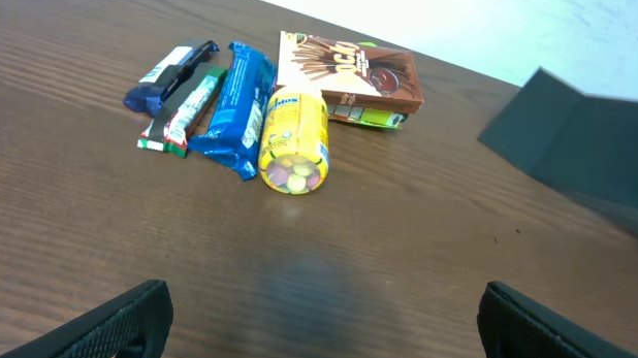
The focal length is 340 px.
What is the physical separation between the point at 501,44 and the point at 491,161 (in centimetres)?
29.3

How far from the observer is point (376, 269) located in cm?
26.6

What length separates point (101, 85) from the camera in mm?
314

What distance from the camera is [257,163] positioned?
0.280 metres

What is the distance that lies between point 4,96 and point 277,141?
0.744ft

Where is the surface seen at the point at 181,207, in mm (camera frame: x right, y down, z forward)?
(-103, 22, 253)

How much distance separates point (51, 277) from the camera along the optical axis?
19.8cm

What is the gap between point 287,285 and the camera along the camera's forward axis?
237 millimetres

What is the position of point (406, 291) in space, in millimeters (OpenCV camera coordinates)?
(68, 88, 260)

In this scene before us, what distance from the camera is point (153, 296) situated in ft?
0.287

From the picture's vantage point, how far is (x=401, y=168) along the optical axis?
35.8 cm

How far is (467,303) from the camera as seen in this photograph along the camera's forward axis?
26.9 cm

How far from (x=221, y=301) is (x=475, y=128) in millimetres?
406

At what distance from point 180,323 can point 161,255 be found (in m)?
0.048

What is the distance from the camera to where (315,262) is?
0.255 m

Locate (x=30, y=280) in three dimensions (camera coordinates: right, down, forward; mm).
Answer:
(-167, 59, 194)

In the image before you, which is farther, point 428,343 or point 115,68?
point 115,68

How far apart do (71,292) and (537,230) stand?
41.3 cm

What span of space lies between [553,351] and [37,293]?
0.244 meters

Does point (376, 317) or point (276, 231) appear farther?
point (276, 231)

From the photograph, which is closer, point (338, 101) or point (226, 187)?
point (226, 187)

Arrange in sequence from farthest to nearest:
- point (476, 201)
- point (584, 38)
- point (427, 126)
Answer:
point (584, 38), point (427, 126), point (476, 201)

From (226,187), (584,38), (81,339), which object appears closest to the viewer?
(81,339)
